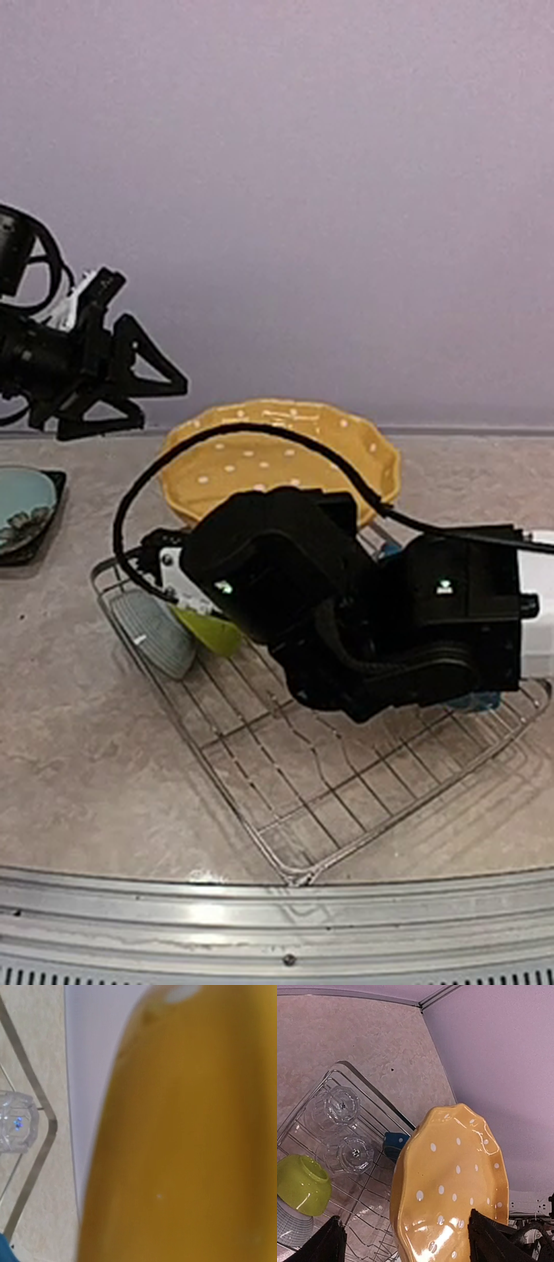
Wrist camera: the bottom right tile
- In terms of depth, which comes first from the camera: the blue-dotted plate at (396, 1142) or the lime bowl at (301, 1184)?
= lime bowl
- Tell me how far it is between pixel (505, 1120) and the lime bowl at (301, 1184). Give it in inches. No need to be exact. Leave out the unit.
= 28
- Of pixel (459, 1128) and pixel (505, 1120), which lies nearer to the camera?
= pixel (459, 1128)
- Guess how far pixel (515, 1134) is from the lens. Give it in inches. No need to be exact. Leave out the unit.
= 29
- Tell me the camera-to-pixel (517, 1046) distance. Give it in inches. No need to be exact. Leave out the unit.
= 25
